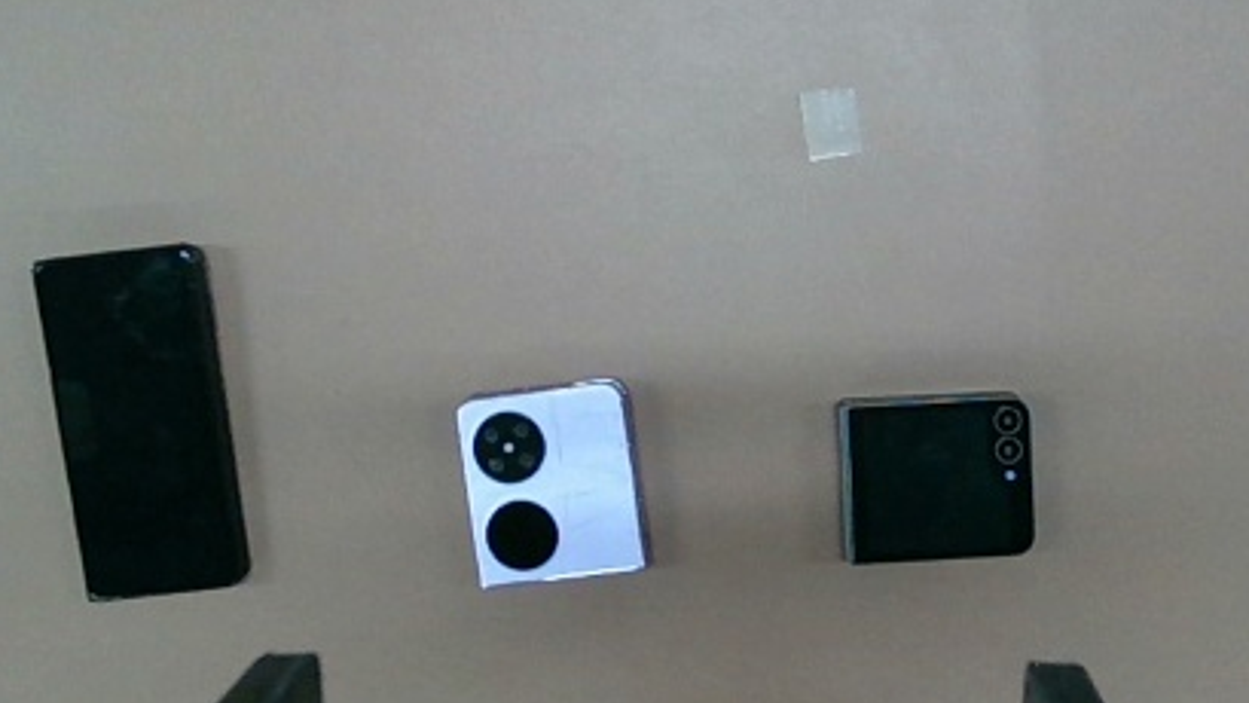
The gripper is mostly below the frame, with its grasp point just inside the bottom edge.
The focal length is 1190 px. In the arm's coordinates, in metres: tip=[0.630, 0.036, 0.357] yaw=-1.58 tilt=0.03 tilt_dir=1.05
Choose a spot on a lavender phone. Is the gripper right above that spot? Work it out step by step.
Lavender phone: pixel (554, 484)
Spot straight below the gripper: (748, 317)
Gap right in the image ≈ -0.085 m
Gap up in the image ≈ -0.070 m
Image right, in the arm's axes = (cos(yaw), sin(yaw)) = (cos(-1.58), sin(-1.58)) = (-0.009, -1.000)
Image up, in the arm's axes = (-sin(yaw), cos(yaw)) = (1.000, -0.009)
Move = gap right · image right + gap up · image up = -0.085 · (-0.009, -1.000) + (-0.070) · (1.000, -0.009) = (-0.069, 0.086) m
New position = tip + move = (0.630, 0.036) + (-0.069, 0.086) = (0.561, 0.122) m
Length of the move = √((-0.069)² + 0.086²) = 0.110 m
Lined up (within 0.02 m)? 0.110 ≥ 0.02, so no
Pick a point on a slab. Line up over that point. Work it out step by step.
Slab: pixel (142, 420)
Spot straight below the gripper: (748, 317)
Gap right in the image ≈ -0.271 m
Gap up in the image ≈ -0.040 m
Image right, in the arm's axes = (cos(yaw), sin(yaw)) = (cos(-1.58), sin(-1.58)) = (-0.009, -1.000)
Image up, in the arm's axes = (-sin(yaw), cos(yaw)) = (1.000, -0.009)
Move = gap right · image right + gap up · image up = -0.271 · (-0.009, -1.000) + (-0.040) · (1.000, -0.009) = (-0.038, 0.271) m
New position = tip + move = (0.630, 0.036) + (-0.038, 0.271) = (0.592, 0.307) m
Length of the move = √((-0.038)² + 0.271²) = 0.274 m
Lined up before moving (within 0.02 m)? 0.274 ≥ 0.02, so no
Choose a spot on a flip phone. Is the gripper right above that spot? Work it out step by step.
Flip phone: pixel (932, 478)
Spot straight below the gripper: (748, 317)
Gap right in the image ≈ 0.080 m
Gap up in the image ≈ -0.069 m
Image right, in the arm's axes = (cos(yaw), sin(yaw)) = (cos(-1.58), sin(-1.58)) = (-0.009, -1.000)
Image up, in the arm's axes = (-sin(yaw), cos(yaw)) = (1.000, -0.009)
Move = gap right · image right + gap up · image up = 0.080 · (-0.009, -1.000) + (-0.069) · (1.000, -0.009) = (-0.070, -0.079) m
New position = tip + move = (0.630, 0.036) + (-0.070, -0.079) = (0.560, -0.043) m
Length of the move = √((-0.070)² + (-0.079)²) = 0.106 m
Lined up (within 0.02 m)? 0.106 ≥ 0.02, so no
